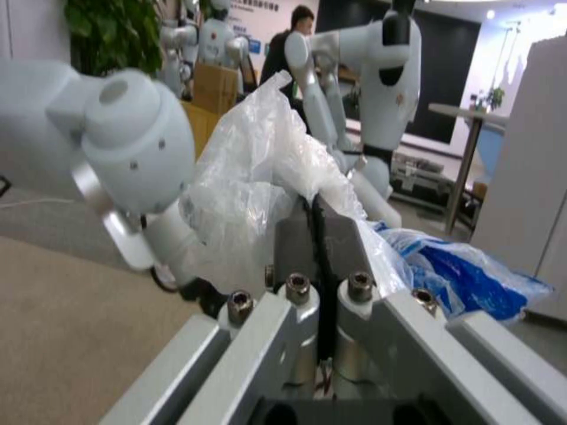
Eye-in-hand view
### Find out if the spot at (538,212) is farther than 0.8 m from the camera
Yes.

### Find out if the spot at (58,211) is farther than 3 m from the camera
No.

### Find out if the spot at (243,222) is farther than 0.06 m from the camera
Yes.

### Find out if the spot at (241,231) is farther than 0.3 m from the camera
No.

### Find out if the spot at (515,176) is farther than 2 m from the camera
No.

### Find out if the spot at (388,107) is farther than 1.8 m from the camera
No.

